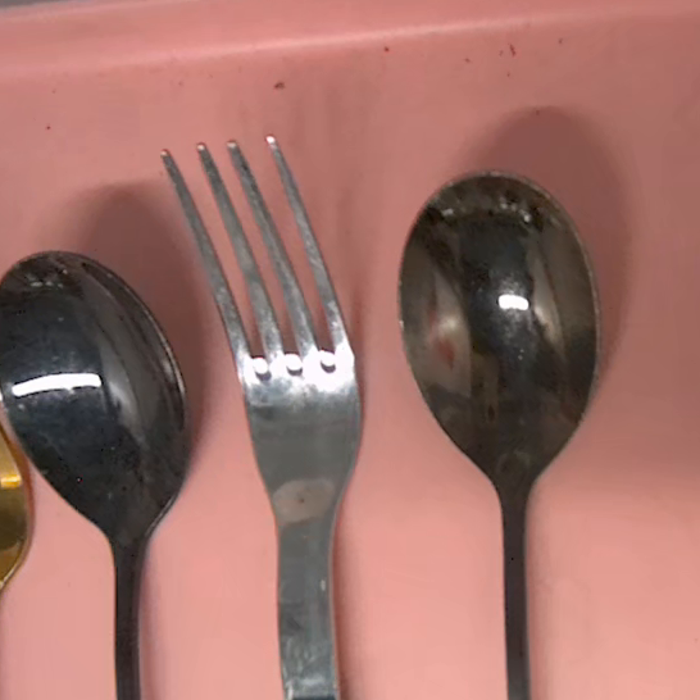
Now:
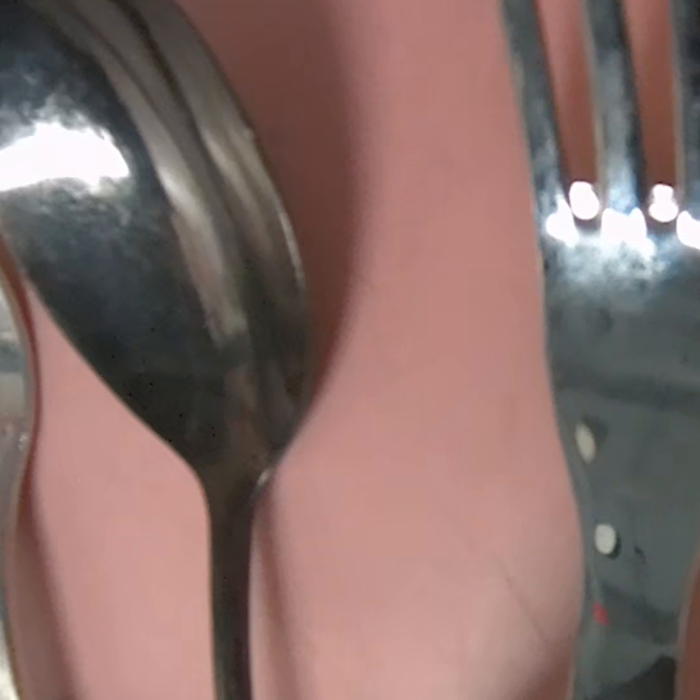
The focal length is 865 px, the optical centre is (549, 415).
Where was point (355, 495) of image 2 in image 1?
[595, 485]
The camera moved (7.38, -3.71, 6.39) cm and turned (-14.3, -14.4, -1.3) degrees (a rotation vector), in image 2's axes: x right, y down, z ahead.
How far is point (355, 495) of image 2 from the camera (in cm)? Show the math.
Match in image 1: (595, 485)
Lens distortion: small
Corrected for the turn = (595, 485) rotated by (14.3, 14.4, 1.3) degrees = (825, 268)
Disparity in x = 825 - 355 = 470 px
Pixels from centre = 825 - 549 = 276 px
Depth = (focal length * move right - pixels from centre * move ahead) / disparity = (865 * 7.38 - 276 * 6.39) / 470 = (6383.7 - 1763.64) / 470 = 4620.06 / 470 = 9.8 cm
